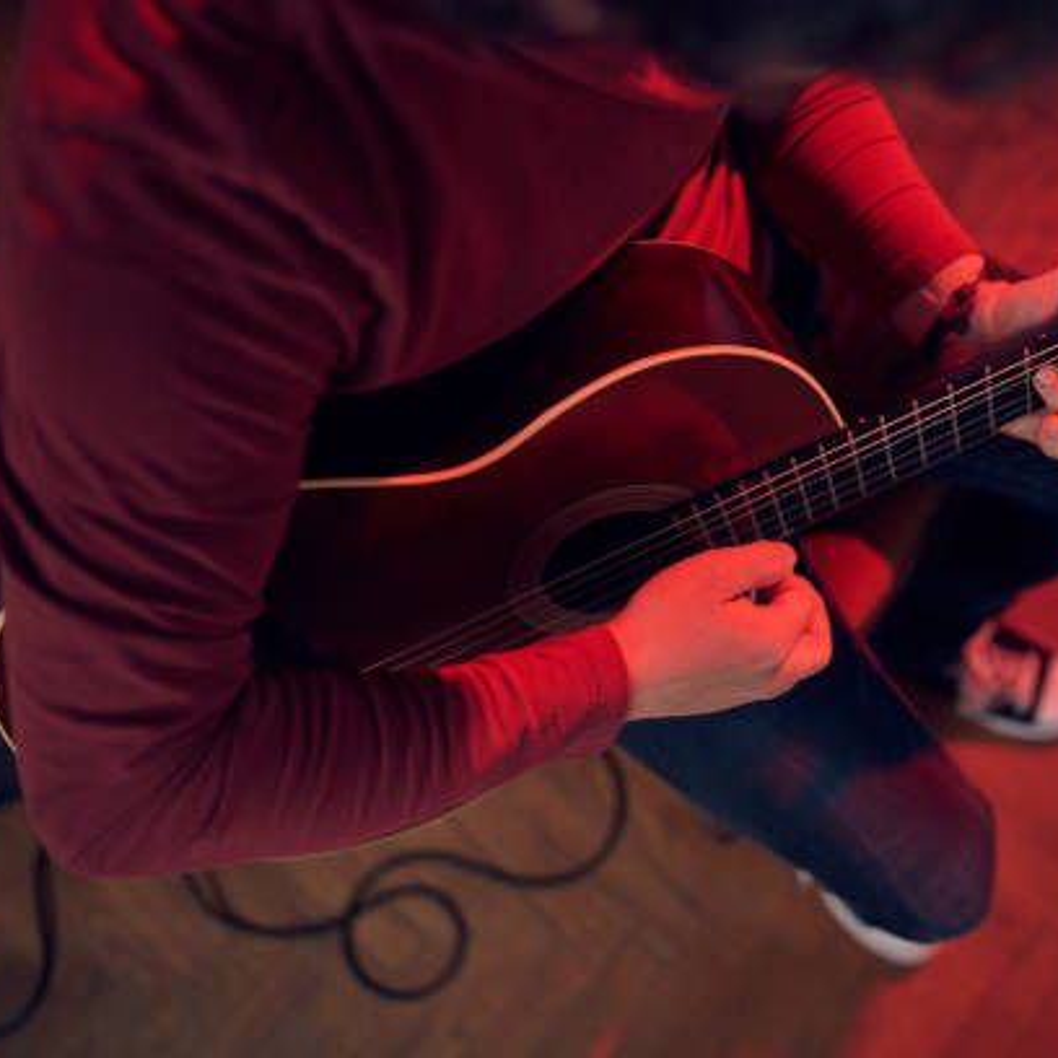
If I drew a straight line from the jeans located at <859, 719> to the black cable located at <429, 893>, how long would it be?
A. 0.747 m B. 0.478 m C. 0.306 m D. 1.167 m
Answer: B. 0.478 m
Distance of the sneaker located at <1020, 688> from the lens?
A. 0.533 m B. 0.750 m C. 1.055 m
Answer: C. 1.055 m
